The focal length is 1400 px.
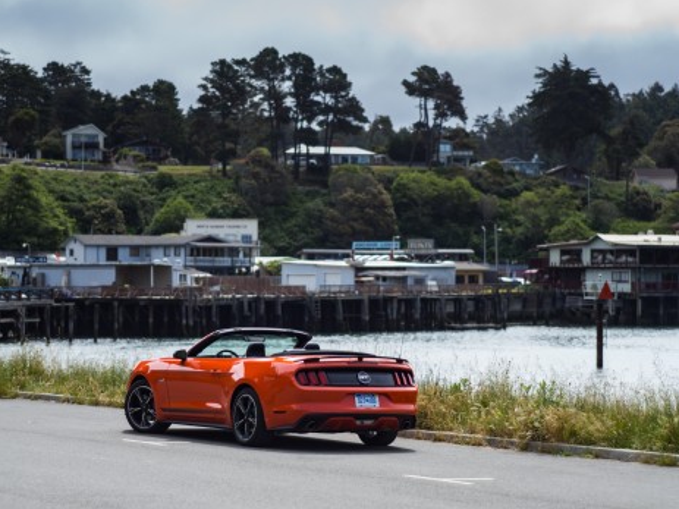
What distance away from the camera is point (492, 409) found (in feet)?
66.8

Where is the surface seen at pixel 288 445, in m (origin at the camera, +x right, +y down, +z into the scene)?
(-0.68, 2.52, 18.59)

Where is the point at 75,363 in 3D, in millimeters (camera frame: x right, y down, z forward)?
(-5743, 2362, 30396)

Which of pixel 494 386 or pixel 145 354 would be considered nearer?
pixel 494 386

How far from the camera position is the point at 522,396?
69.5 ft

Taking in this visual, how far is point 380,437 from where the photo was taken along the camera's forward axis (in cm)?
1896

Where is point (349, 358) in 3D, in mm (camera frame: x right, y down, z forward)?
(133, 1356, 18299)

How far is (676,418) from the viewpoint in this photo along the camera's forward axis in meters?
18.1

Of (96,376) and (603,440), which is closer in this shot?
(603,440)

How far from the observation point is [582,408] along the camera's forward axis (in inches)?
784

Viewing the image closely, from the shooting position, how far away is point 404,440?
20.1 metres

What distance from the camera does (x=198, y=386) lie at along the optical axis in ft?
62.3

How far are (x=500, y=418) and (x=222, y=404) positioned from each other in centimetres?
393

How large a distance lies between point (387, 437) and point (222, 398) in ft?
7.50

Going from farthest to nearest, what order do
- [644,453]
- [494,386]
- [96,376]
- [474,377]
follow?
[474,377] → [96,376] → [494,386] → [644,453]

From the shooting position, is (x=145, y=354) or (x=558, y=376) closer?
(x=558, y=376)

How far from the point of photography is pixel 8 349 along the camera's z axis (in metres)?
76.0

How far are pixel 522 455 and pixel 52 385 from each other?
12.8 m

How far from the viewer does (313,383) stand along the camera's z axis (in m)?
17.8

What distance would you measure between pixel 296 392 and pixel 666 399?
5099 mm

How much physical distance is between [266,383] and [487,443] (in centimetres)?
348

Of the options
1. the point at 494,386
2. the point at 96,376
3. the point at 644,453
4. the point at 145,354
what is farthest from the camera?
the point at 145,354

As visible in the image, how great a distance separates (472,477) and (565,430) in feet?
12.0
